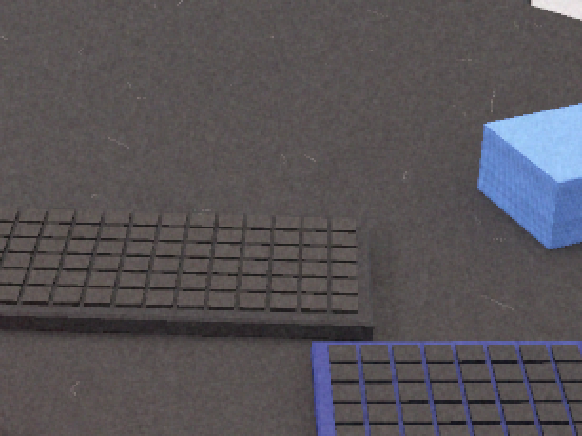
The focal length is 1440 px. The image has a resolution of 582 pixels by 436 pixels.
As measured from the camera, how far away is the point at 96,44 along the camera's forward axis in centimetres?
125.7

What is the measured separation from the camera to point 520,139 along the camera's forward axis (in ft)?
3.290

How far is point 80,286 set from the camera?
901mm

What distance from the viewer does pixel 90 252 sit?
3.064ft

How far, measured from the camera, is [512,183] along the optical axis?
1005 millimetres

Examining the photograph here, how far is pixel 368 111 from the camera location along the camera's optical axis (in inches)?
45.57

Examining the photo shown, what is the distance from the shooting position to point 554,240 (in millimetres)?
976

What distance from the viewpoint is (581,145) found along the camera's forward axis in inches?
39.26

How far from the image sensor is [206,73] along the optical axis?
121.2 centimetres

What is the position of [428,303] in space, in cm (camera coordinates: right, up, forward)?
(8.8, -5.5, 92.0)
